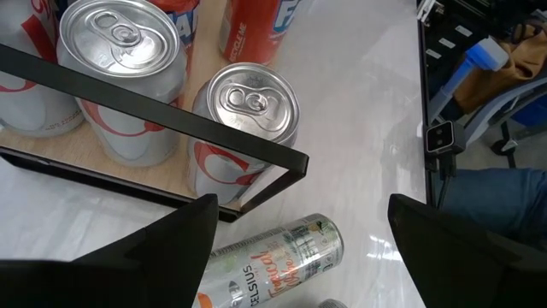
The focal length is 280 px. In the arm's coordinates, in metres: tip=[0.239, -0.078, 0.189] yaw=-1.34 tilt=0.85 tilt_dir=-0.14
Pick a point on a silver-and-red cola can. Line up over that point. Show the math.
Silver-and-red cola can: at (245, 98)
Going straight down, the gripper lands at: (221, 246)
Error right in the picture ≈ -0.017 m, after correcting for the viewing angle (in raw pixels, the point is right of the landing spot)
Error up in the picture ≈ 0.066 m
Picture right, in the arm's axes = (cos(yaw), sin(yaw)) = (cos(-1.34), sin(-1.34)) = (0.229, -0.973)
Picture up, in the arm's axes = (-sin(yaw), cos(yaw)) = (0.973, 0.229)
Move = error right × picture right + error up × picture up = -0.017 × (0.229, -0.973) + 0.066 × (0.973, 0.229) = (0.060, 0.032) m
New position = tip + move = (0.239, -0.078) + (0.060, 0.032) = (0.299, -0.046) m
Distance to move = √(0.060² + 0.032²) = 0.068 m
Lined up before moving (within 0.02 m)? 0.068 ≥ 0.02, so no
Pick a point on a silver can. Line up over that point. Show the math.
Silver can: at (118, 42)
Going straight down, the gripper lands at: (221, 246)
Error right in the picture ≈ -0.085 m
Error up in the picture ≈ 0.083 m
Picture right, in the arm's axes = (cos(yaw), sin(yaw)) = (cos(-1.34), sin(-1.34)) = (0.229, -0.973)
Picture up, in the arm's axes = (-sin(yaw), cos(yaw)) = (0.973, 0.229)
Move = error right × picture right + error up × picture up = -0.085 × (0.229, -0.973) + 0.083 × (0.973, 0.229) = (0.061, 0.102) m
New position = tip + move = (0.239, -0.078) + (0.061, 0.102) = (0.300, 0.024) m
Distance to move = √(0.061² + 0.102²) = 0.119 m
Lined up before moving (within 0.02 m)? 0.119 ≥ 0.02, so no
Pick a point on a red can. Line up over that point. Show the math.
Red can: at (257, 20)
Going straight down, the gripper lands at: (221, 246)
Error right in the picture ≈ 0.002 m
Error up in the picture ≈ 0.192 m
Picture right, in the arm's axes = (cos(yaw), sin(yaw)) = (cos(-1.34), sin(-1.34)) = (0.229, -0.973)
Picture up, in the arm's axes = (-sin(yaw), cos(yaw)) = (0.973, 0.229)
Move = error right × picture right + error up × picture up = 0.002 × (0.229, -0.973) + 0.192 × (0.973, 0.229) = (0.187, 0.042) m
New position = tip + move = (0.239, -0.078) + (0.187, 0.042) = (0.426, -0.036) m
Distance to move = √(0.187² + 0.042²) = 0.192 m
Lined up before moving (within 0.02 m)? 0.192 ≥ 0.02, so no
